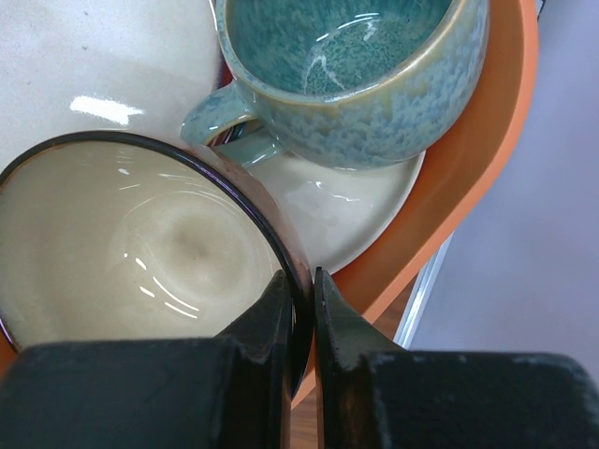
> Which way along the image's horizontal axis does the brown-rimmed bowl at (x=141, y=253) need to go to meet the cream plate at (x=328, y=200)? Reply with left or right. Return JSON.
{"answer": "right"}
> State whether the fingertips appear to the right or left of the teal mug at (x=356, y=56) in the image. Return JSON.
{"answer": "left"}
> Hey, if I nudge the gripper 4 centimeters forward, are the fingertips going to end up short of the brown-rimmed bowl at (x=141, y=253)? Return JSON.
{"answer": false}
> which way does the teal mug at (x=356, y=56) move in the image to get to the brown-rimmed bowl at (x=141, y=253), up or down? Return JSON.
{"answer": "down"}
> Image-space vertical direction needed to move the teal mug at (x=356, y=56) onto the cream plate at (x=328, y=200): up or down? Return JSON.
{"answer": "down"}
